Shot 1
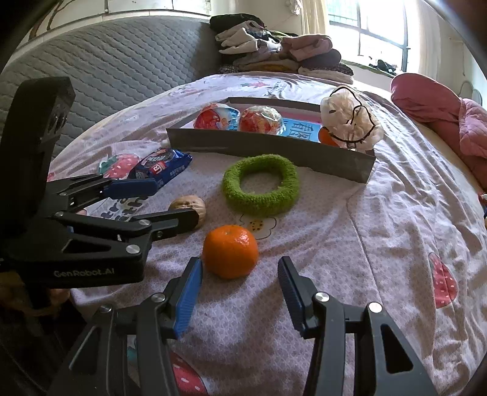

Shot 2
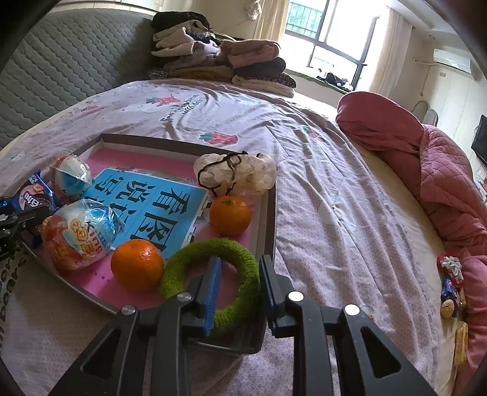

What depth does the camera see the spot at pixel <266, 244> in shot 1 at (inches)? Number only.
6

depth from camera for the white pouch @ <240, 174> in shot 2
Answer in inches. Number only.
6

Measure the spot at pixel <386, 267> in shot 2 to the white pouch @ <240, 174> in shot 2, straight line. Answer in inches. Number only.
8

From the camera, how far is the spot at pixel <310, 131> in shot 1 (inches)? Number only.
11

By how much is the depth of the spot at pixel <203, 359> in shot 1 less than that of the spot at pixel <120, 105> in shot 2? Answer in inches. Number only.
12

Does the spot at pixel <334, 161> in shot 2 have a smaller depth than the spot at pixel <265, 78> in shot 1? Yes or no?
yes

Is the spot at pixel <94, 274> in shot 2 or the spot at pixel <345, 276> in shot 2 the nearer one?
spot at pixel <94, 274> in shot 2

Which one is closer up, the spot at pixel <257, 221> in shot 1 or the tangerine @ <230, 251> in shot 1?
tangerine @ <230, 251> in shot 1

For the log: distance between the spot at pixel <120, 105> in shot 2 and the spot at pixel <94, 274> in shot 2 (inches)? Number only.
21

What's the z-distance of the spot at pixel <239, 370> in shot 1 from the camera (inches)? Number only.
3

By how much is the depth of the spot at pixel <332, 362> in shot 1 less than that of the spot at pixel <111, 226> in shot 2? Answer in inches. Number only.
3

